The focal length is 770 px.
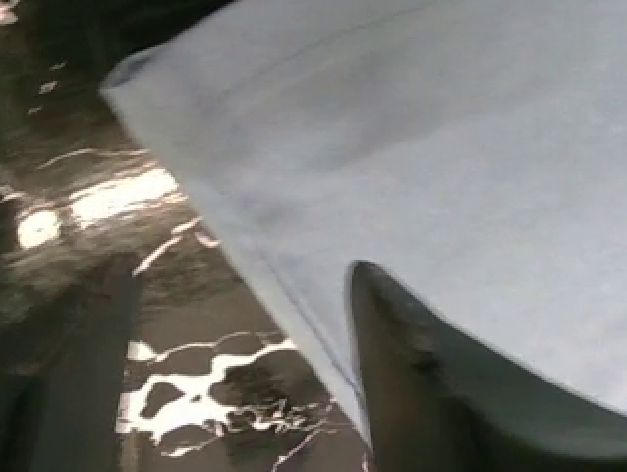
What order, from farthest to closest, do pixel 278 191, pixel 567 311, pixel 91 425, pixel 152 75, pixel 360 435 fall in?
pixel 360 435 > pixel 567 311 > pixel 278 191 > pixel 152 75 > pixel 91 425

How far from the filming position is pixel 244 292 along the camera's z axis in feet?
0.64

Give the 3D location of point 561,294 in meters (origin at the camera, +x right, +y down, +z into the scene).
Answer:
(0.068, 0.016, 0.218)

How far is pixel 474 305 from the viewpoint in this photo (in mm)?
215

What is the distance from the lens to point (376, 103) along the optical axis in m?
0.17

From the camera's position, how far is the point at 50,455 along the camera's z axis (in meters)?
0.09

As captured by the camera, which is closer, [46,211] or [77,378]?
[77,378]

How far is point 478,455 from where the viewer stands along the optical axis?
7.2 cm

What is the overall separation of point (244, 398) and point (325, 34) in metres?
0.12

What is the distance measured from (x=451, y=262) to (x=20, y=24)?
12.0cm

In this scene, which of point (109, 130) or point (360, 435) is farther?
point (360, 435)

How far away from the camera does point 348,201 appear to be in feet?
0.60

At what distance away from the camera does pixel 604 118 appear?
0.18 metres

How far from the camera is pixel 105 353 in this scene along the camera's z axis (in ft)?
0.38

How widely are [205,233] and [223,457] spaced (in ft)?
0.31

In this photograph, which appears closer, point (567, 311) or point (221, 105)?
point (221, 105)

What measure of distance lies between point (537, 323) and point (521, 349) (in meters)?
0.01

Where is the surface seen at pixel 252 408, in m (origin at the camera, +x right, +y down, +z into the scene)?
(-0.018, 0.050, 0.229)

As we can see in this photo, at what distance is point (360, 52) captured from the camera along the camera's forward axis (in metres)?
0.16

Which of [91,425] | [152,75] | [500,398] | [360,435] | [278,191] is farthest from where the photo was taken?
[360,435]

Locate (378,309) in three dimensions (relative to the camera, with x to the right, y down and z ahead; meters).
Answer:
(0.010, 0.011, 0.122)

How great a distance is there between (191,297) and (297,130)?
0.06m

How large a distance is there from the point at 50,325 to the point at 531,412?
6.3 cm
